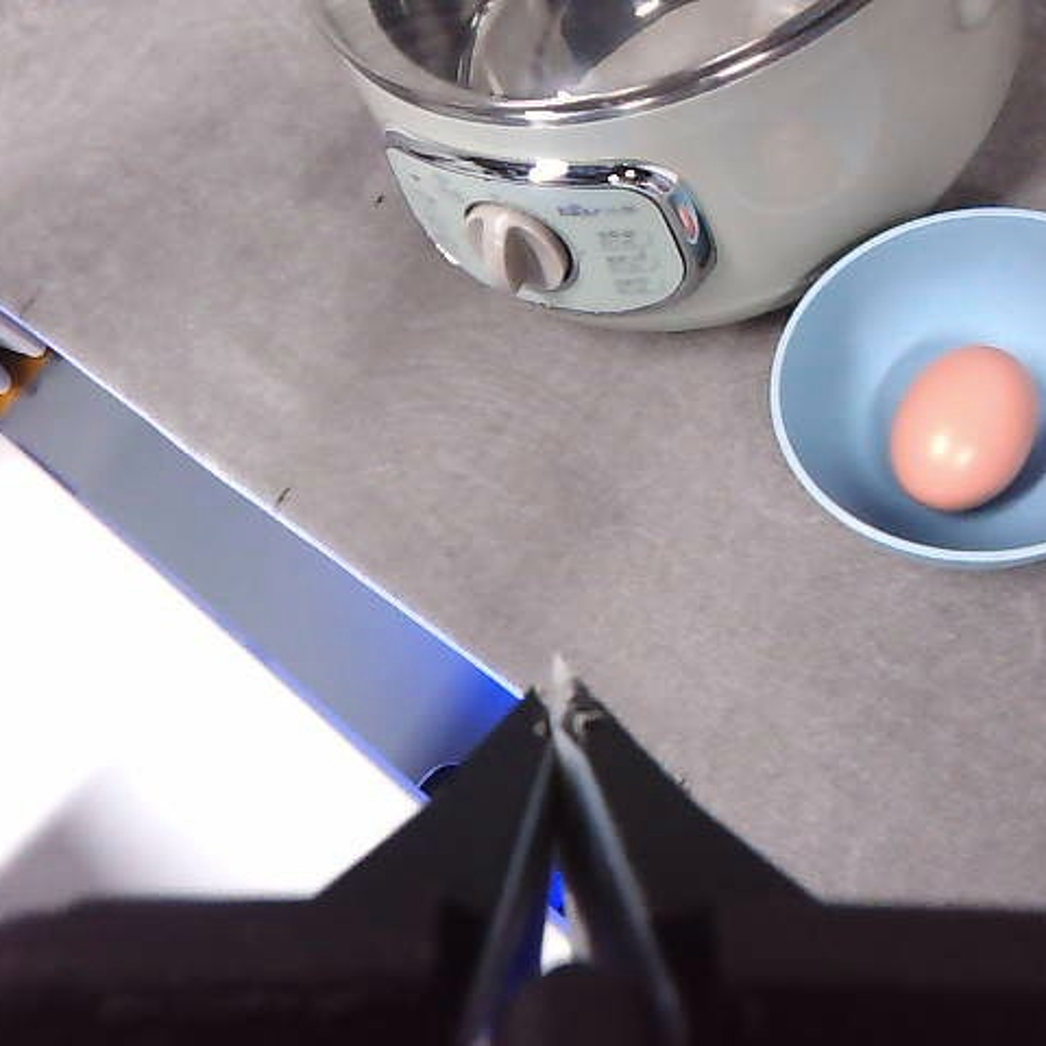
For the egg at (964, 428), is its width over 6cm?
Nope
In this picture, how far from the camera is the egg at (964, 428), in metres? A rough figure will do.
Around 0.31m
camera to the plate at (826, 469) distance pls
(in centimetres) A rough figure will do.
Around 33cm
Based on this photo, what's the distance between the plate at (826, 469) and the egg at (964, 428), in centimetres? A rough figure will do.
Around 4cm
